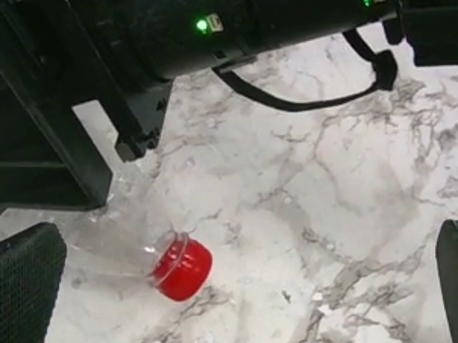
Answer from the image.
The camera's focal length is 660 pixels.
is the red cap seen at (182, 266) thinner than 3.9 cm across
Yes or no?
yes
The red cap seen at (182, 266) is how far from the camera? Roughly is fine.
0.33 m
